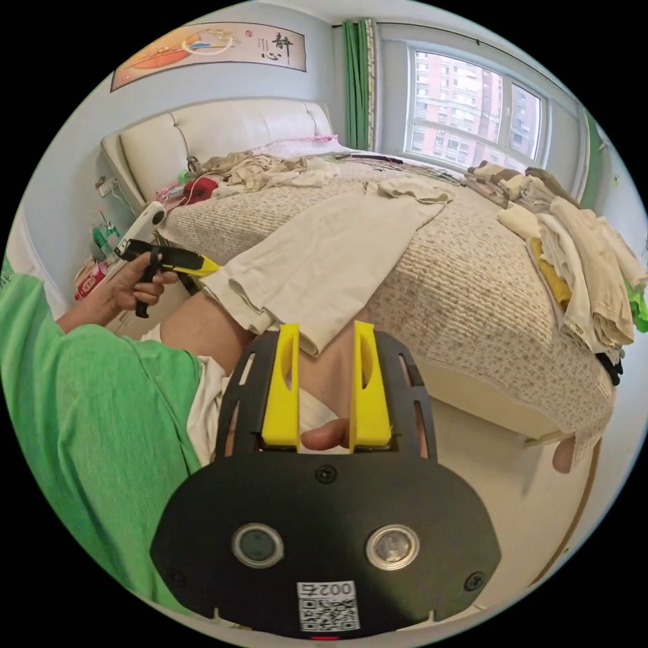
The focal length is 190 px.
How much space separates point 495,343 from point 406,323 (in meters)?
0.227

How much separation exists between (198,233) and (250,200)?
298mm

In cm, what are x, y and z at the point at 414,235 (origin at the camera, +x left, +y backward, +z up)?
(-20.4, -38.0, 21.5)

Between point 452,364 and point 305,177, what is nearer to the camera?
point 452,364

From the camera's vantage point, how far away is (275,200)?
55.6 cm

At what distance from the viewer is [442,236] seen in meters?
0.376

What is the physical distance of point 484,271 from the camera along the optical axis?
31.9 centimetres

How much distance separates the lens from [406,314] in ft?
1.402

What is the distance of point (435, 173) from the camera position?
914 millimetres

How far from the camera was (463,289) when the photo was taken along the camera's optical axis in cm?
32.7

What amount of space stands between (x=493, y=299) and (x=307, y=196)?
2.092 feet

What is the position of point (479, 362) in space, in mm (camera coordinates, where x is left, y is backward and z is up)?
(-390, -386, -84)

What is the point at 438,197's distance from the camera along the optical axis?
50.0 centimetres

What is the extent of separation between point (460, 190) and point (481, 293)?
3.258 feet

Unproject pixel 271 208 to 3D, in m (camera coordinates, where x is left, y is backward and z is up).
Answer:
(0.174, -0.519, 0.381)

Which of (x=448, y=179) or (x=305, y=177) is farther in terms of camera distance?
(x=448, y=179)

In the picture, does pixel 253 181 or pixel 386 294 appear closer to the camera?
pixel 386 294

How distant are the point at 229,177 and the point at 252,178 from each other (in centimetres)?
13.8

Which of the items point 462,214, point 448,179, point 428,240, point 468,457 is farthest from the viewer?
point 448,179

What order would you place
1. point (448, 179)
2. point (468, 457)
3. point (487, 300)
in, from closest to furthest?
point (487, 300)
point (468, 457)
point (448, 179)

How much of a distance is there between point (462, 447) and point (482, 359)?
24.88 inches

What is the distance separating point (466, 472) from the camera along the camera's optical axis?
0.596 m

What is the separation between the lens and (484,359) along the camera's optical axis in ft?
1.226
